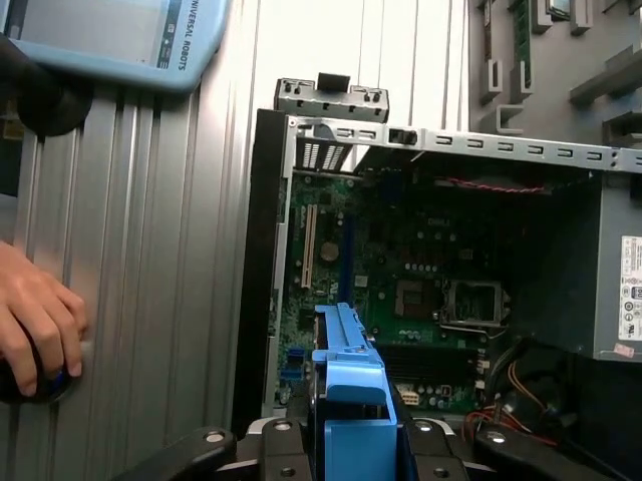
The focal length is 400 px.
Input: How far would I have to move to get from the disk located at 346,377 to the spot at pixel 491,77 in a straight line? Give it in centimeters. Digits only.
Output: 41.6
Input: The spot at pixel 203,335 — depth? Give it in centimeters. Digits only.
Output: 42.7
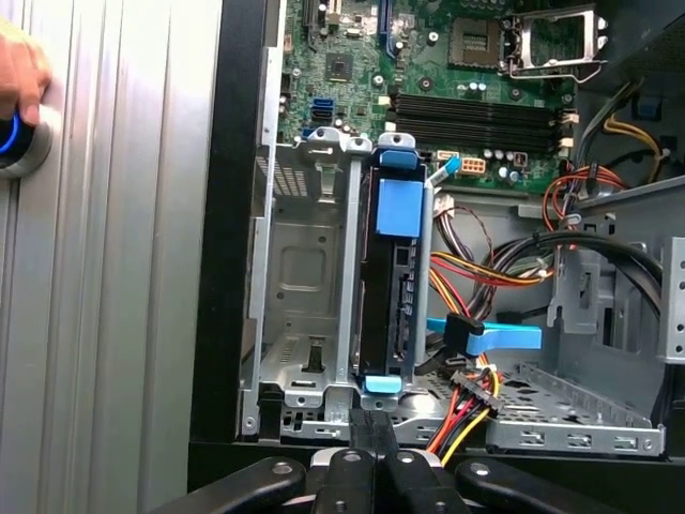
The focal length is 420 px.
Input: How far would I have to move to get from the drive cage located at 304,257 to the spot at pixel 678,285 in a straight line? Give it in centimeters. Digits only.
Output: 24.3
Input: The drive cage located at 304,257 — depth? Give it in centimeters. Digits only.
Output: 34.9
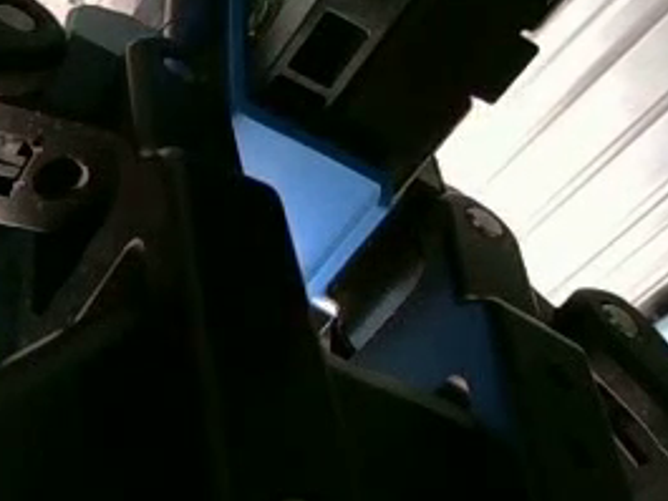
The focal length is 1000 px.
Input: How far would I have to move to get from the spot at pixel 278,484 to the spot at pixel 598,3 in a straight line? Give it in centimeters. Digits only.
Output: 43.9
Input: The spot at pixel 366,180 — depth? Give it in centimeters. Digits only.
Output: 13.1
